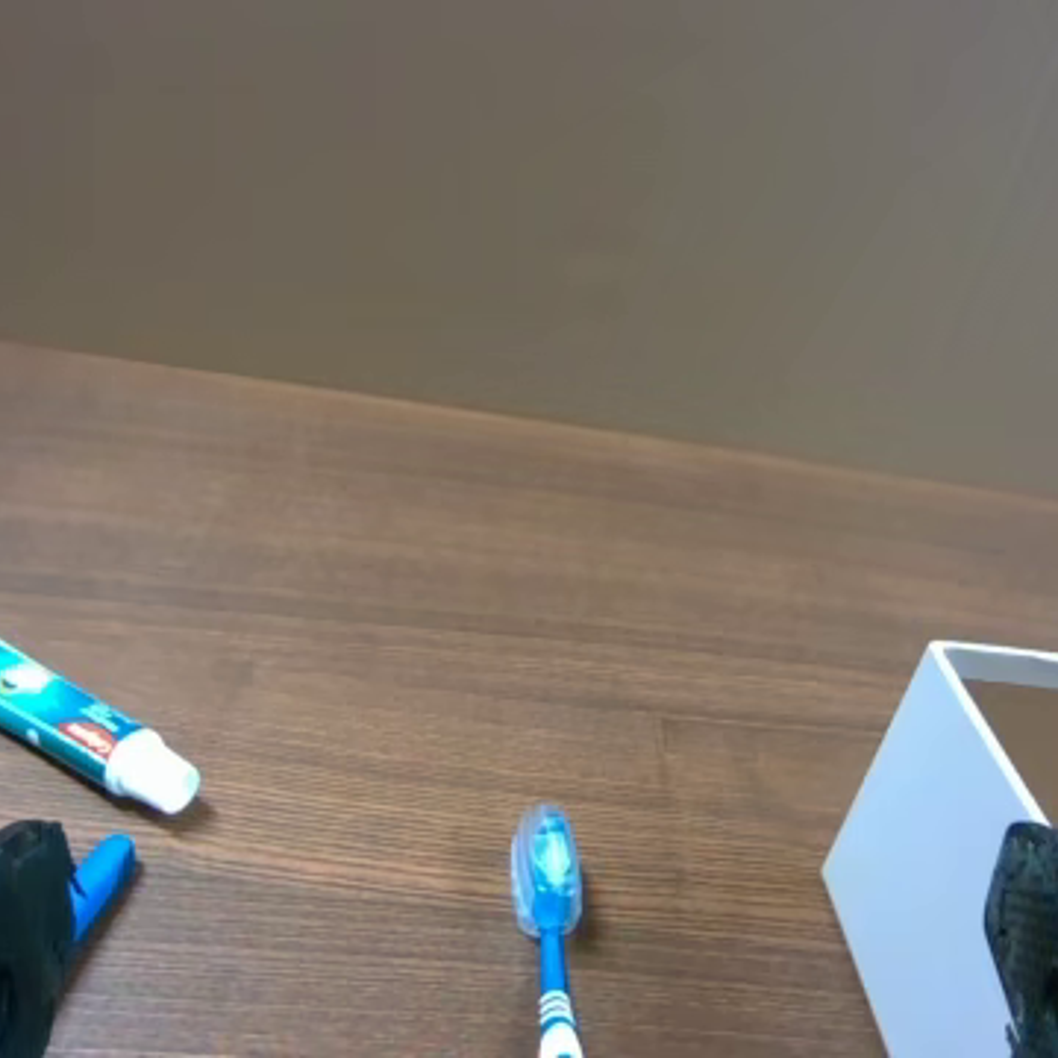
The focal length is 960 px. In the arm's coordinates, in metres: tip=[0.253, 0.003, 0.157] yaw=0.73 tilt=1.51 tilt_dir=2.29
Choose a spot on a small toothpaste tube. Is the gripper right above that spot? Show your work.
Small toothpaste tube: at (30, 700)
Spot straight below the gripper: below the image
Offset right in the image ≈ -0.144 m
Offset up in the image ≈ 0.180 m
Image right, in the arm's axes = (cos(yaw), sin(yaw)) = (cos(0.73), sin(0.73)) = (0.745, 0.667)
Image up, in the arm's axes = (-sin(yaw), cos(yaw)) = (-0.667, 0.745)
Move = offset right · image right + offset up · image up = -0.144 · (0.745, 0.667) + 0.180 · (-0.667, 0.745) = (-0.227, 0.038) m
Goal = tip + move = (0.253, 0.003) + (-0.227, 0.038) = (0.026, 0.041) m
Length of the move = √((-0.227)² + 0.038²) = 0.230 m
Lined up (within 0.02 m)? 0.230 ≥ 0.02, so no
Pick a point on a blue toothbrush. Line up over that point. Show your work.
Blue toothbrush: at (548, 900)
Spot straight below the gripper: below the image
Offset right in the image ≈ 0.031 m
Offset up in the image ≈ 0.125 m
Image right, in the arm's axes = (cos(yaw), sin(yaw)) = (cos(0.73), sin(0.73)) = (0.745, 0.667)
Image up, in the arm's axes = (-sin(yaw), cos(yaw)) = (-0.667, 0.745)
Move = offset right · image right + offset up · image up = 0.031 · (0.745, 0.667) + 0.125 · (-0.667, 0.745) = (-0.060, 0.114) m
Goal = tip + move = (0.253, 0.003) + (-0.060, 0.114) = (0.193, 0.117) m
Length of the move = √((-0.060)² + 0.114²) = 0.129 m
Lined up before the move (within 0.02 m)? 0.129 ≥ 0.02, so no
